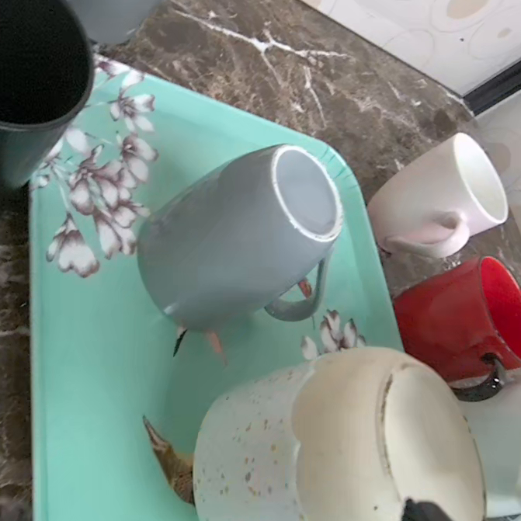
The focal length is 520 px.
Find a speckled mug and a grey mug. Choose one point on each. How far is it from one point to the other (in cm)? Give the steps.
Speckled mug: at (283, 478), depth: about 19.7 cm
Grey mug: at (227, 245), depth: about 26.2 cm
Offset across the image: about 8.3 cm
Depth offset = 26.2 - 19.7 = 6.5 cm
Straight-line distance = sqrt(offset across the image^2 + depth offset^2) = sqrt(8.3^2 + 6.5^2) = 10.5 cm
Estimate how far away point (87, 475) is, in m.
0.245
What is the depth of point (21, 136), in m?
0.189
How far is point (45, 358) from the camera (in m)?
0.254
